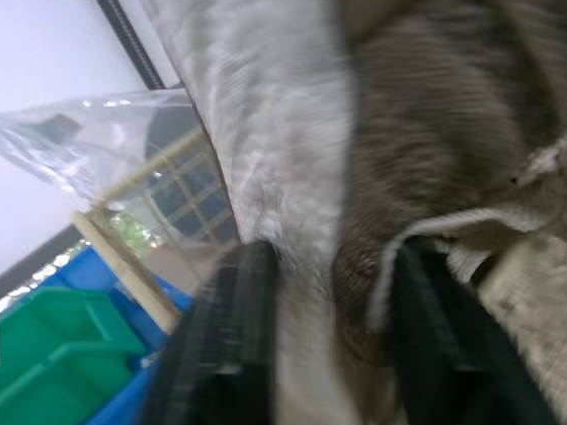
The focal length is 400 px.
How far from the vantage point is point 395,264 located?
0.263 feet

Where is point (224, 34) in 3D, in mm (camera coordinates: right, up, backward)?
(-11, 35, -78)

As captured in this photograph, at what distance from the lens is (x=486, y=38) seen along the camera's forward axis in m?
0.067

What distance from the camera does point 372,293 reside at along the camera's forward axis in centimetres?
8.5

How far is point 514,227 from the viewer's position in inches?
3.40

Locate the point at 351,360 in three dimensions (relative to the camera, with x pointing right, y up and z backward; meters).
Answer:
(0.017, -0.038, -0.100)

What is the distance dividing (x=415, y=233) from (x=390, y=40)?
37 millimetres

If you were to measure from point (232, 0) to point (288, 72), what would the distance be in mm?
16

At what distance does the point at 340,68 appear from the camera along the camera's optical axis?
2.85 inches

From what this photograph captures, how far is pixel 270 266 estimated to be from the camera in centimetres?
7.9

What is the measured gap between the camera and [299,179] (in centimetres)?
8.2

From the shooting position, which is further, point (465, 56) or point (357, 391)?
point (357, 391)

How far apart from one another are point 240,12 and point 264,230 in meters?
0.045

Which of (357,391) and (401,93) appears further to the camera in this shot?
(357,391)

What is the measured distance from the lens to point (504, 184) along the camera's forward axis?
0.264ft

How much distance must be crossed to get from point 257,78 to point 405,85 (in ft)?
0.092

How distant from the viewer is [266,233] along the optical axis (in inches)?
3.57

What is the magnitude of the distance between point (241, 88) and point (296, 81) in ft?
0.041

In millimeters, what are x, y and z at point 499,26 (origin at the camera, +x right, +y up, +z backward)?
(36, 31, -66)

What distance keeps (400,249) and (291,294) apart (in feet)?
0.089
